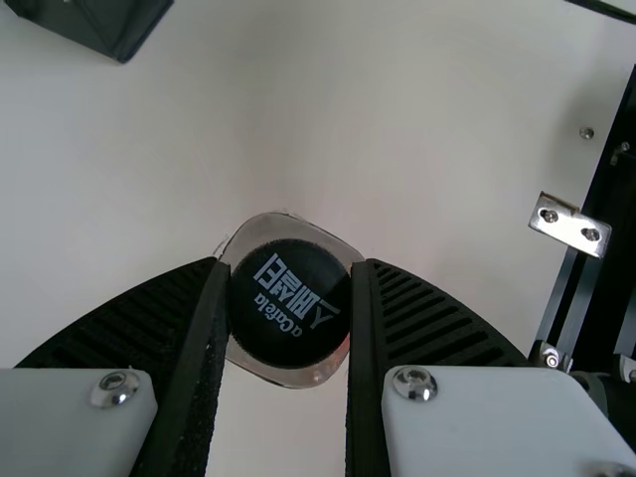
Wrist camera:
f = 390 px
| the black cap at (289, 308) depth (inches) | 4.6 |
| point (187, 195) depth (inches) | 14.0 |
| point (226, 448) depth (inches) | 12.0 |
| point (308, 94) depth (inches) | 15.0 |
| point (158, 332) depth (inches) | 3.5 |
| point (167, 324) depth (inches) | 3.6 |
